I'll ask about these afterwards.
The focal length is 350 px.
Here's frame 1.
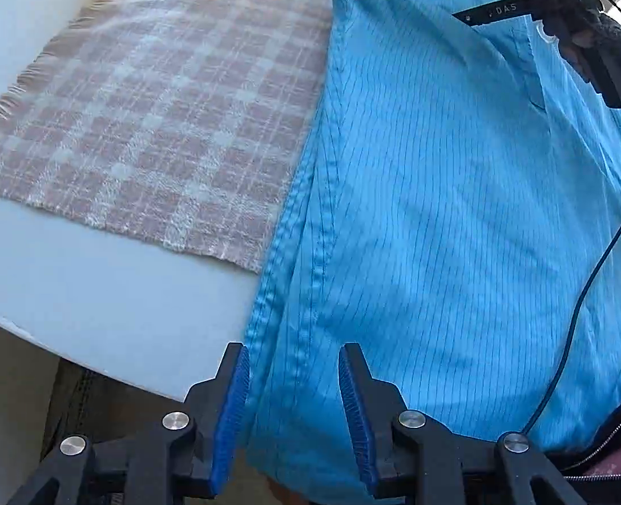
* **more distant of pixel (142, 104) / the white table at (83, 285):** pixel (142, 104)
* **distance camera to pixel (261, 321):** 163 mm
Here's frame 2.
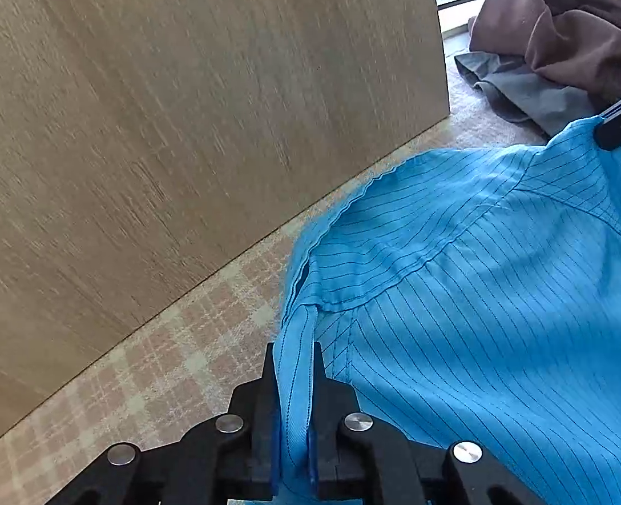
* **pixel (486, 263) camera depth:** 152 mm
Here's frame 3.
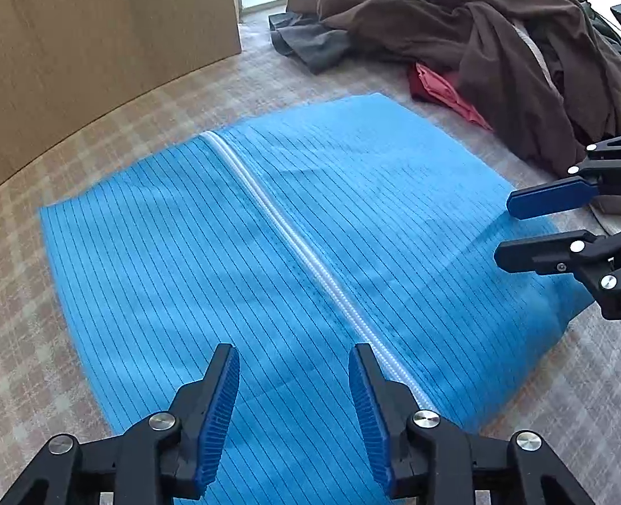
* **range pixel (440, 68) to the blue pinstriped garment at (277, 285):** 309 mm
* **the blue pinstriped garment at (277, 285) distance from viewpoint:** 194 mm
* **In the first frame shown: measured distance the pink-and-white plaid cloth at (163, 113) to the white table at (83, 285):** 115 mm
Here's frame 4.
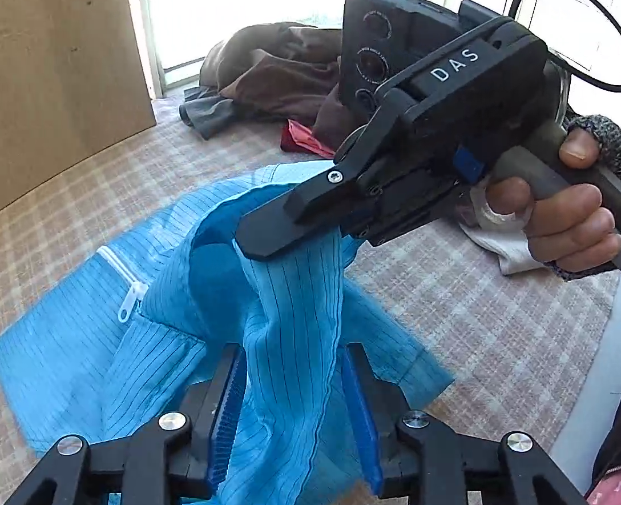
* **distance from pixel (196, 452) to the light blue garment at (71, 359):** 188 mm
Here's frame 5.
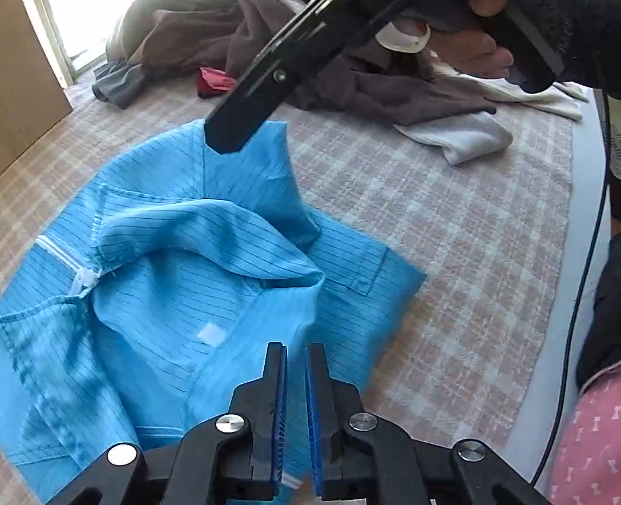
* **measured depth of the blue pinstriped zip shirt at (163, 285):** 208 mm
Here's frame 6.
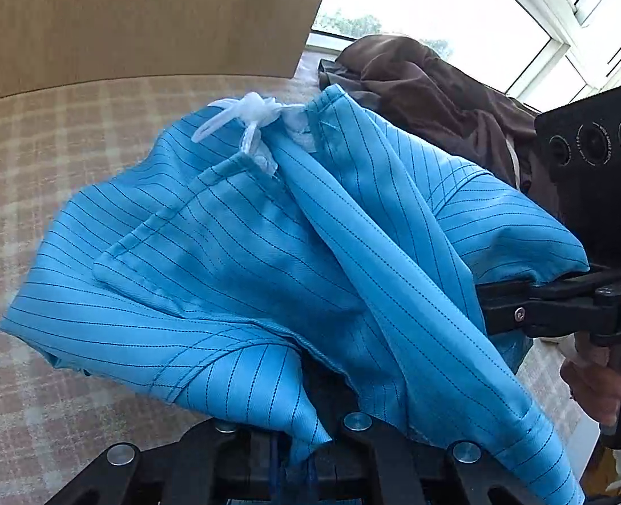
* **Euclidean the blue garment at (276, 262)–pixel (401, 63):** 382 mm
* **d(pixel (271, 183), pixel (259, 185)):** 3 mm
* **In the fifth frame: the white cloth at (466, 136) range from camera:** 323 mm
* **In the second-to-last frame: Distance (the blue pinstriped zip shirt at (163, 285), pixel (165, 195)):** 65 mm
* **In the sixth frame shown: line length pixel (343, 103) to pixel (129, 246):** 76 mm
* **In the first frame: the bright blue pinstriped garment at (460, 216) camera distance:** 202 mm
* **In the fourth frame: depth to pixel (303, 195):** 117 mm
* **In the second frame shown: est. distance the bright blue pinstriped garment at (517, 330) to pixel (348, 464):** 107 mm
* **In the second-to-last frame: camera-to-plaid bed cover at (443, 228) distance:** 286 mm
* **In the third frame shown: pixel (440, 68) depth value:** 334 mm
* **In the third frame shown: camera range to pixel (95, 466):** 61 mm
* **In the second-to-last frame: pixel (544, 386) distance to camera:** 214 mm
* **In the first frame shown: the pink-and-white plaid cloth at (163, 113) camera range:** 195 mm
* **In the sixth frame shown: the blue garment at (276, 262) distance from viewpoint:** 93 mm
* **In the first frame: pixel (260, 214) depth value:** 187 mm
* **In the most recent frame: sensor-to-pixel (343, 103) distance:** 100 mm
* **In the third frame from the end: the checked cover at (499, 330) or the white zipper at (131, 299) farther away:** the checked cover
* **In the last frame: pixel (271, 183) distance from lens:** 95 mm
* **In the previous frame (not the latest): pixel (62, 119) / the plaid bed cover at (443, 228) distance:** 479 mm
